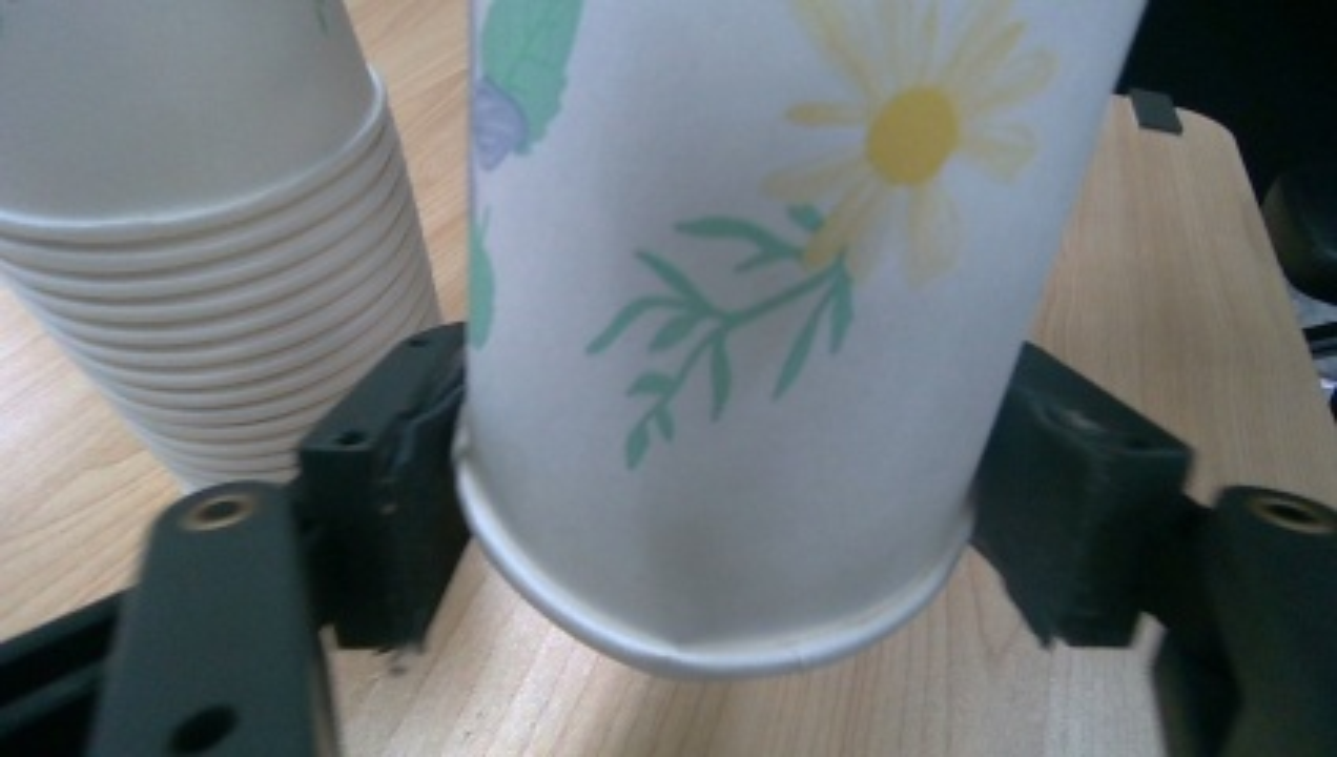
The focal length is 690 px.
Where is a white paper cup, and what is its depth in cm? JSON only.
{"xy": [777, 175], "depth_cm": 5.3}
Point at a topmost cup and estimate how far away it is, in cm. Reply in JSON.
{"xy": [184, 102], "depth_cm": 9.5}
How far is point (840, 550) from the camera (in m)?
0.072
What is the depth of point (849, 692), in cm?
15.6
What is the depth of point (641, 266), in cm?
5.7
